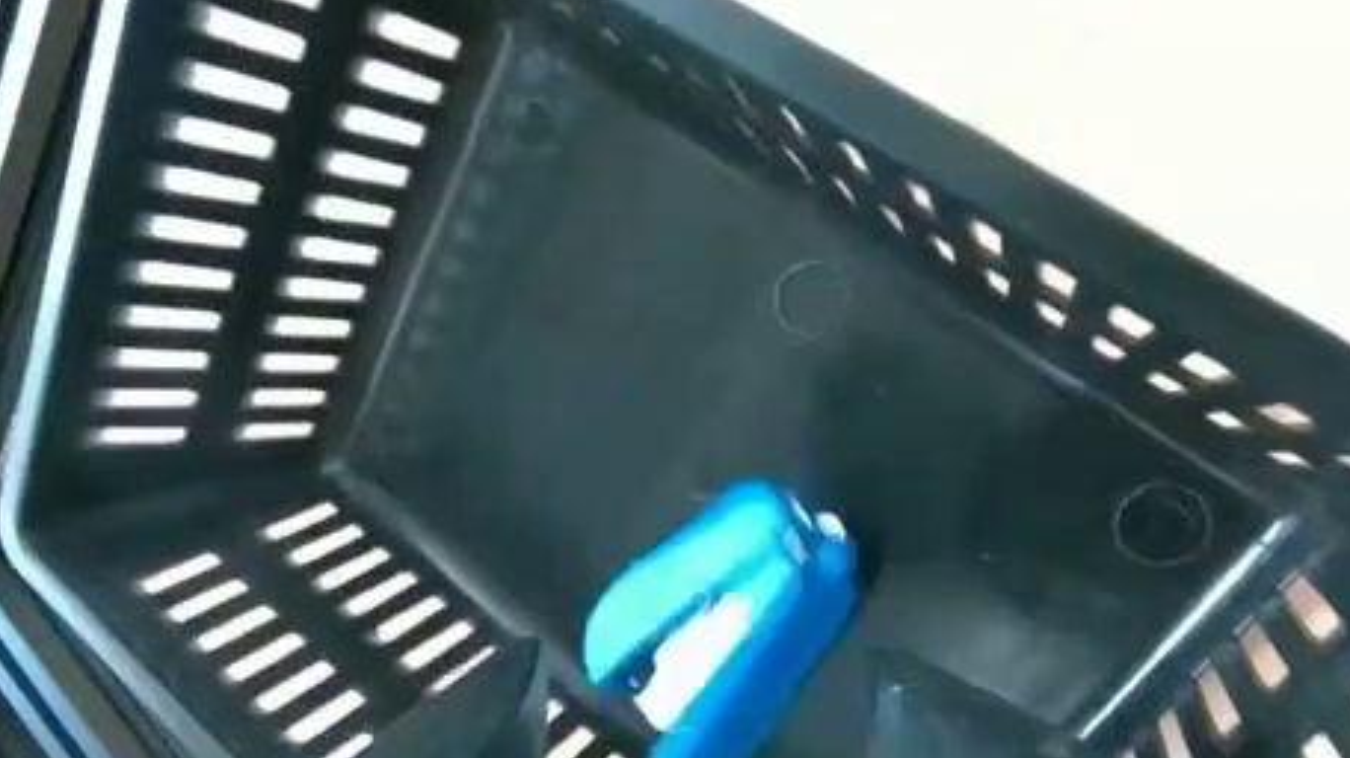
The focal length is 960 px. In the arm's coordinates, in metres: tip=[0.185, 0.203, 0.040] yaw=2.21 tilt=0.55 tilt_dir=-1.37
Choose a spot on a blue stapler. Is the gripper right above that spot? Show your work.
Blue stapler: pixel (720, 620)
Going straight down, the gripper lands at: (769, 644)
Error right in the image ~ -0.007 m
Error up in the image ~ 0.002 m
Image right, in the arm's axes = (cos(yaw), sin(yaw)) = (cos(2.21), sin(2.21)) = (-0.597, 0.803)
Image up, in the arm's axes = (-sin(yaw), cos(yaw)) = (-0.803, -0.597)
Move = error right * image right + error up * image up = -0.007 * (-0.597, 0.803) + 0.002 * (-0.803, -0.597) = (0.003, -0.007) m
Target = tip + move = (0.185, 0.203) + (0.003, -0.007) = (0.188, 0.196) m
Length of the move = sqrt(0.003**2 + (-0.007)**2) = 0.008 m
Lined up (within 0.02 m)? 0.008 < 0.02, so yes
